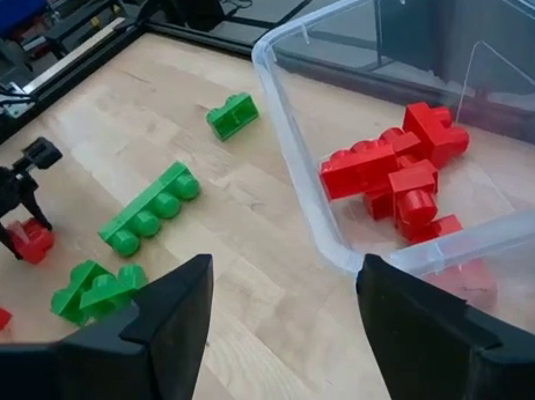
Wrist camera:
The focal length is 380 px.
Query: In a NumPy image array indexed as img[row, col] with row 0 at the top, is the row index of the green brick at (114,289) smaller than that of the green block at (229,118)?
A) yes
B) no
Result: B
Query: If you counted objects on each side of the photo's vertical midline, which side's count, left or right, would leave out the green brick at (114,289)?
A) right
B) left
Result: A
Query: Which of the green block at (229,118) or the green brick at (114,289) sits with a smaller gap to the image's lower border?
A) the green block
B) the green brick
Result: B
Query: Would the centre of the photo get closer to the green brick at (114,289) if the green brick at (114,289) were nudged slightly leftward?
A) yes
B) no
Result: B
